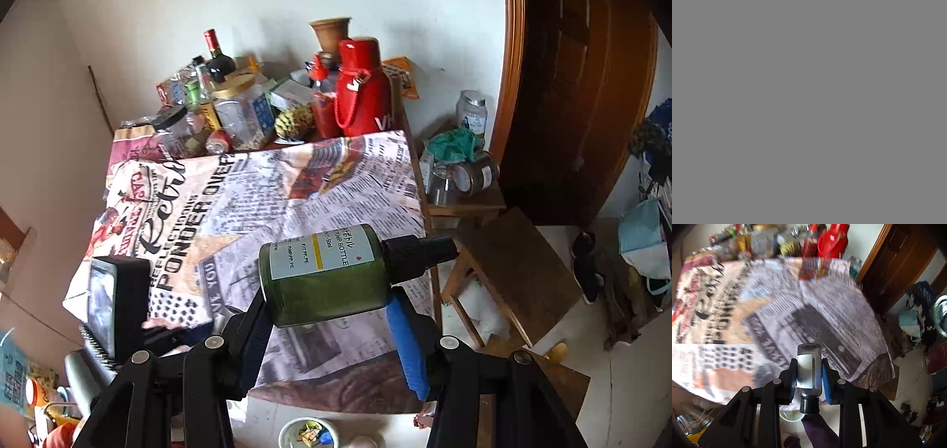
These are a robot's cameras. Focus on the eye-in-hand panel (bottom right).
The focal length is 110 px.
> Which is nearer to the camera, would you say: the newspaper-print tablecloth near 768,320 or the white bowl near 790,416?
That would be the newspaper-print tablecloth.
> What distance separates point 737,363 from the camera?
It's about 14 centimeters away.
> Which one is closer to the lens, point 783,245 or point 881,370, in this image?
Point 881,370, I think.
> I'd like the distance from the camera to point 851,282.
About 31 centimeters from the camera.
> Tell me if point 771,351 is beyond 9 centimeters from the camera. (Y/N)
Y
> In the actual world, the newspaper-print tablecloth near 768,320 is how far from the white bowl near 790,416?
Looks like 72 centimeters.
